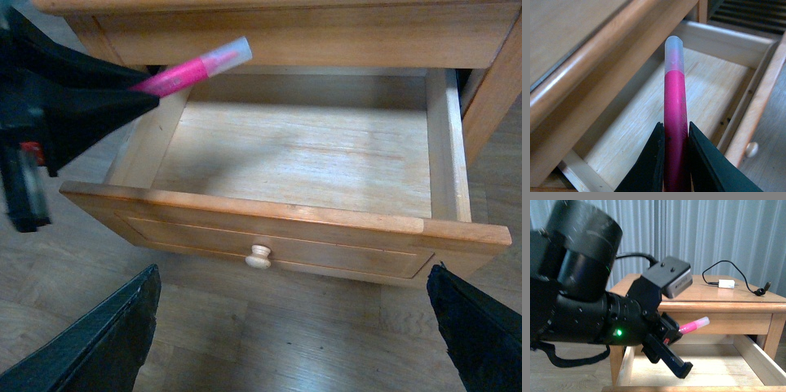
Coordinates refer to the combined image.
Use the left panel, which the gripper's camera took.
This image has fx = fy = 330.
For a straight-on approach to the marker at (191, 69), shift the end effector 2.3 inches left and 1.4 inches up.
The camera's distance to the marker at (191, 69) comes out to 9.0 inches.
